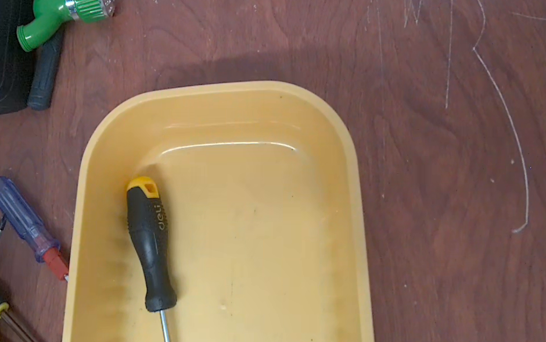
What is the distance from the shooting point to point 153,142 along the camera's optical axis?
279 millimetres

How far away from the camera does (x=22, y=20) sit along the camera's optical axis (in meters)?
0.309

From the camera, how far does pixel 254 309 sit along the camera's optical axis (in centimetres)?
26.7

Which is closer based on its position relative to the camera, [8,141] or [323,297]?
[323,297]

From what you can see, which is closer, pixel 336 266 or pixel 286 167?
pixel 336 266

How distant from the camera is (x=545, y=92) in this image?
29.6 cm

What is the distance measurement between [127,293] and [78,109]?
155 millimetres

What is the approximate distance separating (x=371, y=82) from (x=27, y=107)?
0.950 ft

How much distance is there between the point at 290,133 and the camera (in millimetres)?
279

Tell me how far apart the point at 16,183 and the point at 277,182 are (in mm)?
223

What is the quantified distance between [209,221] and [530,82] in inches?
9.05

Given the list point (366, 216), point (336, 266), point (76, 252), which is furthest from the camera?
point (366, 216)

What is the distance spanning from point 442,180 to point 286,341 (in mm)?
142

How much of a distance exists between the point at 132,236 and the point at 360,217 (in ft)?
0.495

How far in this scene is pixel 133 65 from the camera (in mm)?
319

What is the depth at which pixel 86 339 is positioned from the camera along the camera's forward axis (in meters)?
0.222

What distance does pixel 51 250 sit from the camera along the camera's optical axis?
27.0 cm

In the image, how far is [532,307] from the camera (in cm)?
26.8

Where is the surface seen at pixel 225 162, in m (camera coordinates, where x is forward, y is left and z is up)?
(0.290, 0.038, 0.006)

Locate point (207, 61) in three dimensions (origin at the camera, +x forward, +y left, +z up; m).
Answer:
(0.316, 0.056, 0.084)

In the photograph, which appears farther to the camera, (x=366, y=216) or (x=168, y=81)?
(x=168, y=81)

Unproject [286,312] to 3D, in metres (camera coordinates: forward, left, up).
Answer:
(0.266, -0.006, -0.085)

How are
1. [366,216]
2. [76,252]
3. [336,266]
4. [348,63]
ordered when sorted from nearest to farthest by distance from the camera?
1. [76,252]
2. [336,266]
3. [366,216]
4. [348,63]
